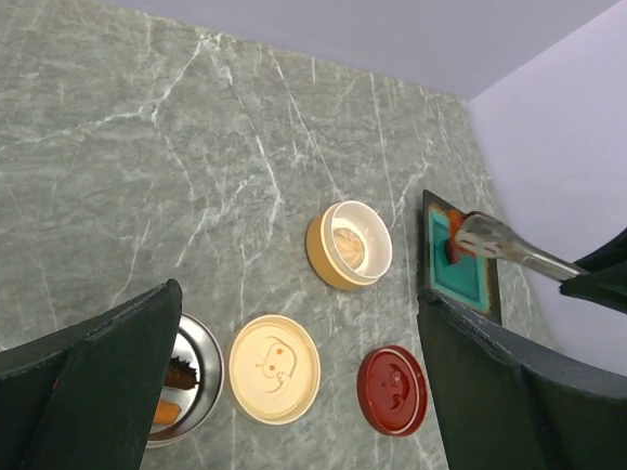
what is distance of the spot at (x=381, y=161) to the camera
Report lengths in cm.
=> That's 74.6 cm.
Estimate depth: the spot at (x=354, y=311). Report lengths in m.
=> Maybe 0.584 m.
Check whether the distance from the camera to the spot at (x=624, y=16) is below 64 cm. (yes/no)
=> no
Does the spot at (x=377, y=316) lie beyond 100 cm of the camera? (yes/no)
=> no
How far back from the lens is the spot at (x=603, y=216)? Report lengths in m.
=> 0.871 m, roughly.
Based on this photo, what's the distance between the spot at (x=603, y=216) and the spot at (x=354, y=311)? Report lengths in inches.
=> About 25.0 in.
